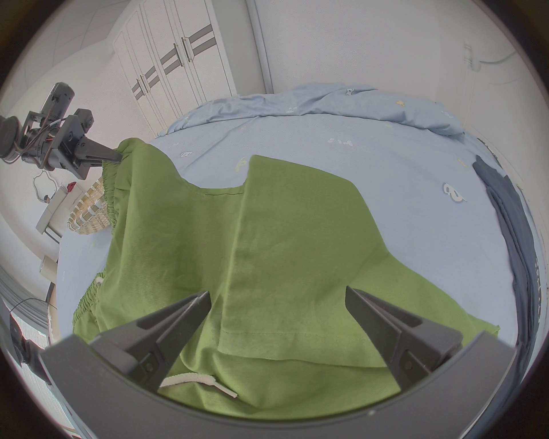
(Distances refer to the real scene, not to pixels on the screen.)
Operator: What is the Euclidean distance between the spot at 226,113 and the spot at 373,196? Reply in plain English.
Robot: It comes to 671 mm.
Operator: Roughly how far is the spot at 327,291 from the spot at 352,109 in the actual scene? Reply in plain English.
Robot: They're about 517 mm apart.
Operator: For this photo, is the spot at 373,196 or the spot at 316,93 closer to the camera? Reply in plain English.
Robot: The nearer one is the spot at 373,196.
